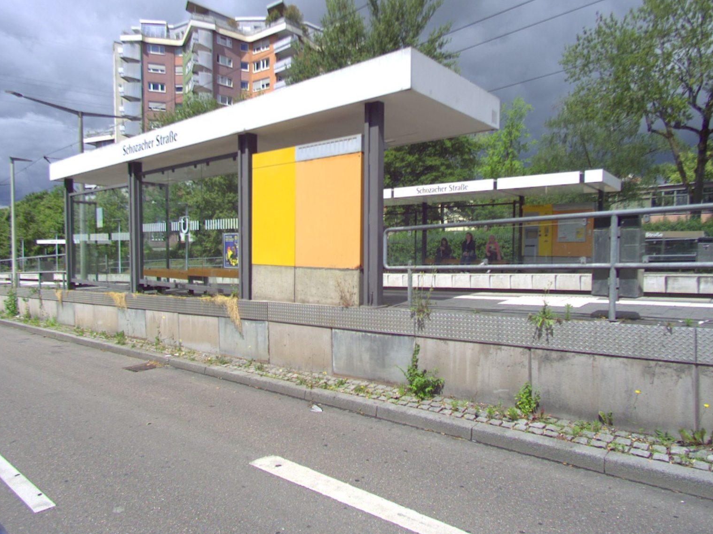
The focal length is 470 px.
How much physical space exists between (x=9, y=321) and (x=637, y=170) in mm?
33425

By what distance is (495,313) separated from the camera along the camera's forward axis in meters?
4.46

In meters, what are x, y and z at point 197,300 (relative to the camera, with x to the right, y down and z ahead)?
(-2.62, 0.54, 7.59)

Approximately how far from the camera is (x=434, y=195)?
603 inches

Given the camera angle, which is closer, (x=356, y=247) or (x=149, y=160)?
(x=356, y=247)

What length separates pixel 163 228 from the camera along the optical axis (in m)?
8.53

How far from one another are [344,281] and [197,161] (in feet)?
16.4

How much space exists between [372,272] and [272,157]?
2.27 meters

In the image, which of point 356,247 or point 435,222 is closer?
point 435,222

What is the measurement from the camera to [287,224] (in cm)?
625

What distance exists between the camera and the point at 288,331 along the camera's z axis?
624cm

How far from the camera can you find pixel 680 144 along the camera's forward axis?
30.4 metres

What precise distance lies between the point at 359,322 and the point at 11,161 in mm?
14554

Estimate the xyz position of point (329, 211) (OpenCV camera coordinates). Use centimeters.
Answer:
(-34, -67, 580)

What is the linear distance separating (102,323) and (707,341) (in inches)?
408

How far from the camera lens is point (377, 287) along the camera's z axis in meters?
5.39

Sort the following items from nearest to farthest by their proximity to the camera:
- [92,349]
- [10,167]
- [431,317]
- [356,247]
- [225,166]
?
[431,317] → [356,247] → [92,349] → [225,166] → [10,167]

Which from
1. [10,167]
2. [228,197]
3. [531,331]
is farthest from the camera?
[228,197]

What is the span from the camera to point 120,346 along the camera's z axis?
27.2ft

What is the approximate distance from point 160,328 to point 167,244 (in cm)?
207

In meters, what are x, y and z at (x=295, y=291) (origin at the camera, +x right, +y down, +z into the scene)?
(-0.81, 0.32, 6.18)

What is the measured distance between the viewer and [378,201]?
5.33m

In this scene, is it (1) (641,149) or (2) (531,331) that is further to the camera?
(1) (641,149)
